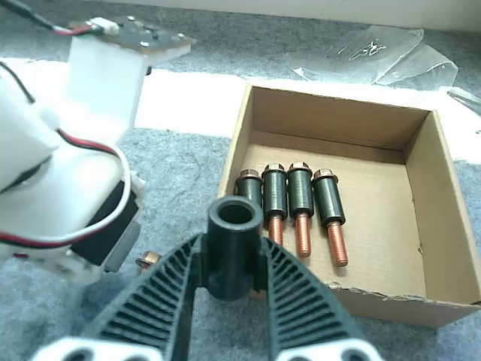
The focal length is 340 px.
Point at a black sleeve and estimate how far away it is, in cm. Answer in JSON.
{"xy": [234, 249], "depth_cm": 10.7}
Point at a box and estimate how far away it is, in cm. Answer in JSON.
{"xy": [437, 226], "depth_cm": 23.1}
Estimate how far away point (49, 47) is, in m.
0.365
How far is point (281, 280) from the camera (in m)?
0.100
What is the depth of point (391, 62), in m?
0.382
